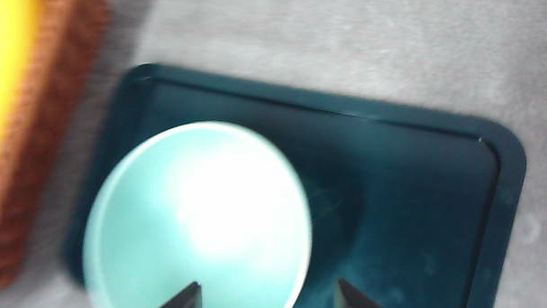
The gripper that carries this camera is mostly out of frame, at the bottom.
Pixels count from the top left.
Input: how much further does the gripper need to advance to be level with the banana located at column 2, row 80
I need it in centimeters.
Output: 17.8 centimeters
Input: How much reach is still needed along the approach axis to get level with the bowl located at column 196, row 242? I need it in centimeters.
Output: 12.9 centimeters
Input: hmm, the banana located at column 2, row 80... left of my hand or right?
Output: left
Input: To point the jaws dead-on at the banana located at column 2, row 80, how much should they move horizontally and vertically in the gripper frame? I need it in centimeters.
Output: 17.7 centimeters left; 4.6 centimeters up
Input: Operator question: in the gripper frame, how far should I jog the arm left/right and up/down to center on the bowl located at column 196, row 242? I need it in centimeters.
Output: 4.6 centimeters left; 5.0 centimeters down
